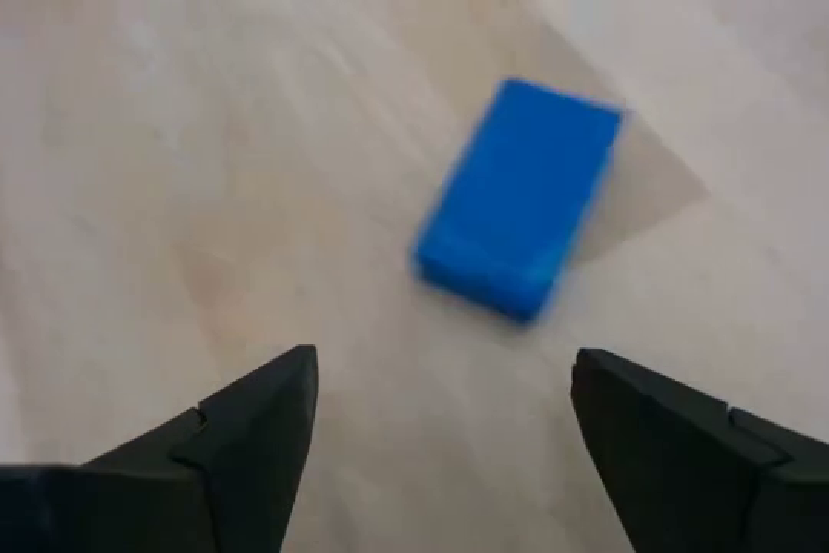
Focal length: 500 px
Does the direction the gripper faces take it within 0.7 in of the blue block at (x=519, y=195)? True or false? False.
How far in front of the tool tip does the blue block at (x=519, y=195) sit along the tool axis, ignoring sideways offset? 0.029 m or so.
